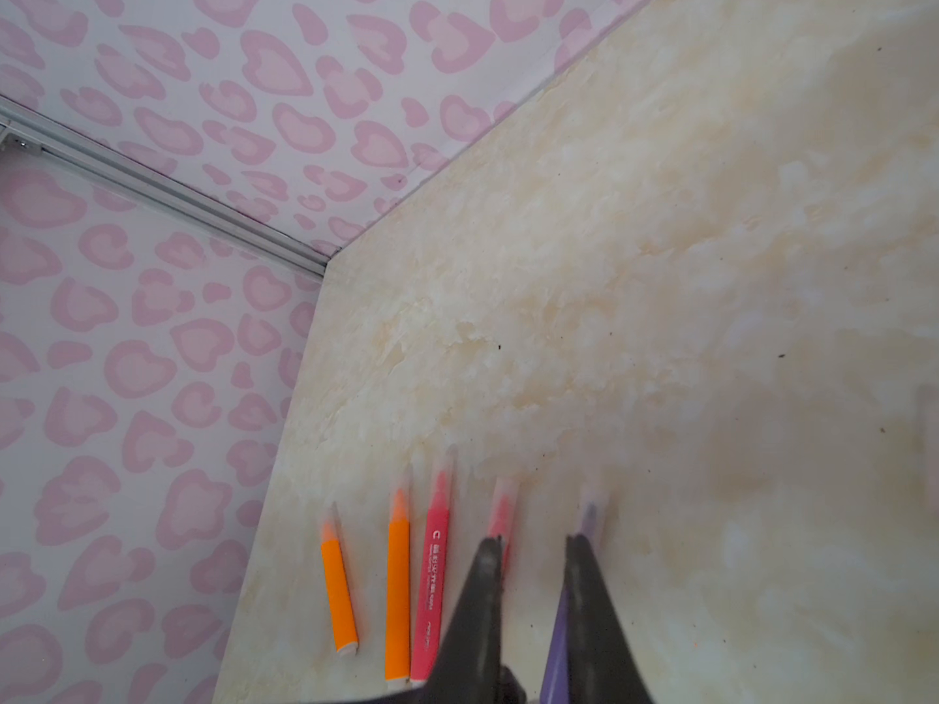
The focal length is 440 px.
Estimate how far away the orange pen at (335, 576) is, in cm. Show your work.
Actual size ≈ 12.5 cm
Edge pixels: (325, 516), (348, 654)
Size in the image = √((348 - 325)² + (654 - 516)²) = 140 px
Distance = focal length · actual size / size in the image = 440 · 12.5 / 140 = 39.3 cm
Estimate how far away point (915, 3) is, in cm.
21.9
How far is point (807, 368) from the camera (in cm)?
19.7
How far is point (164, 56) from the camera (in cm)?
47.4
